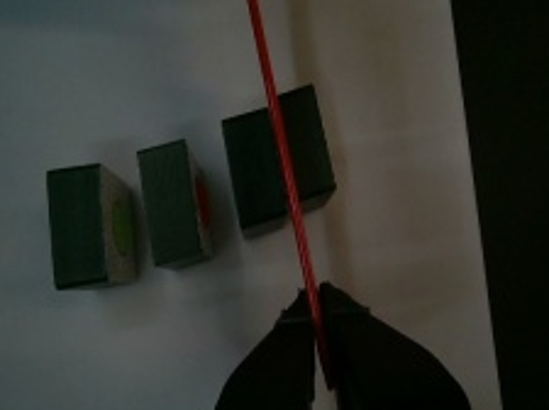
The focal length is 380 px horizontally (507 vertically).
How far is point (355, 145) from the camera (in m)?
0.185
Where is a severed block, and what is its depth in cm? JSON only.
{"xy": [89, 208], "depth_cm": 14.1}
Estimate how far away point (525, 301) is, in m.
0.192
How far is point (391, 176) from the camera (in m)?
0.187
